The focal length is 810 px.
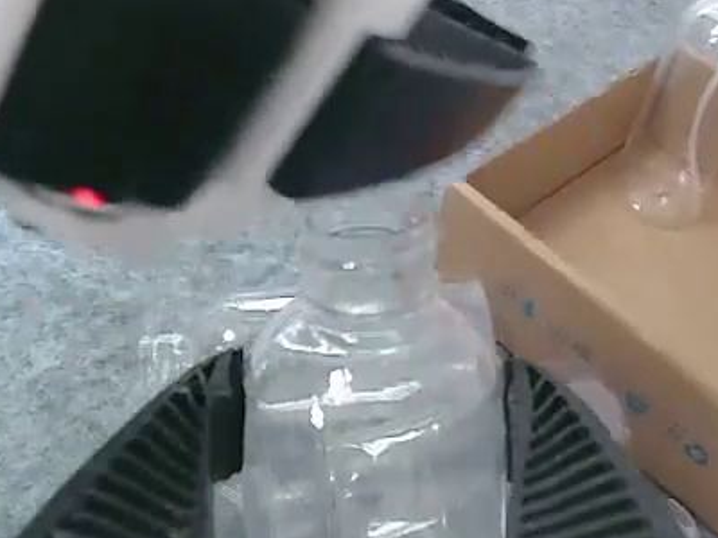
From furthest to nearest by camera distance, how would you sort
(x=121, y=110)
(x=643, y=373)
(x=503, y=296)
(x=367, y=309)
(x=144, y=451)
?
1. (x=503, y=296)
2. (x=643, y=373)
3. (x=367, y=309)
4. (x=144, y=451)
5. (x=121, y=110)

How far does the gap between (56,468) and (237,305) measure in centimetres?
8.2

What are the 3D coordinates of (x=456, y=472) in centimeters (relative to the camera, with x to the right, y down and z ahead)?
(1.5, 3.1, 12.6)

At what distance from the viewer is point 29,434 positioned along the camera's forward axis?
0.273 meters

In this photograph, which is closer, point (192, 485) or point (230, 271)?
point (192, 485)

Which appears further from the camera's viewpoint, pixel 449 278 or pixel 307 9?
pixel 449 278

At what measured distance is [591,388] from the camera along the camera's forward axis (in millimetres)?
261

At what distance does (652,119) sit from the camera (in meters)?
0.343

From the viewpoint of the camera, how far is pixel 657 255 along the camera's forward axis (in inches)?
13.37

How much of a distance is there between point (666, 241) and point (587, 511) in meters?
0.278

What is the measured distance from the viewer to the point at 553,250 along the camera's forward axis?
33.9 cm

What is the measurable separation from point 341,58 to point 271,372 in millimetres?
54

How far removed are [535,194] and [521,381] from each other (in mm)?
236

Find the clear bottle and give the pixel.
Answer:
[372,517]

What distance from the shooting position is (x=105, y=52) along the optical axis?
0.251 ft

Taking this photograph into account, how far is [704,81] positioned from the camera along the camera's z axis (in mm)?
305

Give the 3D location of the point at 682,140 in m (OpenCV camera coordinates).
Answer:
(0.138, -0.054, 0.336)

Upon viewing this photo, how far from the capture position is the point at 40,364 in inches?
11.41
